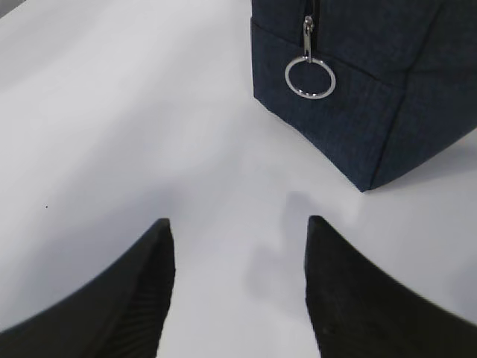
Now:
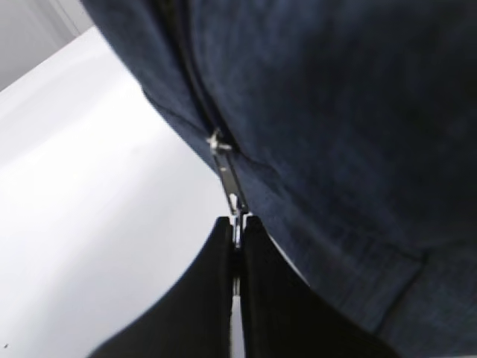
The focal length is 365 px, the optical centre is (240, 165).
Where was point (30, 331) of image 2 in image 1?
[66, 195]
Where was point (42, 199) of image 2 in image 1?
[53, 114]
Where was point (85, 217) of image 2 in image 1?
[94, 125]
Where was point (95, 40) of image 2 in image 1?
out of view
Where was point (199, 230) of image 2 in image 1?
[183, 131]
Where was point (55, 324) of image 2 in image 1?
[85, 189]
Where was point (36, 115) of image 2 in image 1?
[28, 50]
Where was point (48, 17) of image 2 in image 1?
out of view
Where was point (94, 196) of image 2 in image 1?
[98, 111]
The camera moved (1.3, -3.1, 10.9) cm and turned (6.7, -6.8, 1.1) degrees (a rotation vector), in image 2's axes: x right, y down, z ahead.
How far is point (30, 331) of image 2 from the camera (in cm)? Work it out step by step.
Match in image 1: (66, 195)
Lens distortion: small
Without the rotation = (66, 195) rotated by (-6.7, 6.8, -1.1) degrees = (115, 239)
Parallax in y = 239 - 331 = -92 px
Pixels from centre = 239 - 165 = 74 px
Depth = (focal length * move down - pixels from centre * move ahead) / parallax = (365 * (-3.1) - 74 * 10.9) / (-92) = (-1131.5 - 806.6) / (-92) = -1938.1 / (-92) = 21.1 cm
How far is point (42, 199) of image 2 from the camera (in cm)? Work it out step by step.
Match in image 1: (53, 114)
Lens distortion: small
Without the rotation = (53, 114) rotated by (-6.7, 6.8, -1.1) degrees = (106, 162)
Parallax in x = 106 - 42 = 64 px
Pixels from centre = 106 - 240 = -134 px
Depth = (focal length * move right - pixels from centre * move ahead) / parallax = (365 * 1.3 - (-134) * 10.9) / 64 = (474.5 - (-1460.6)) / 64 = 1935.1 / 64 = 30.2 cm
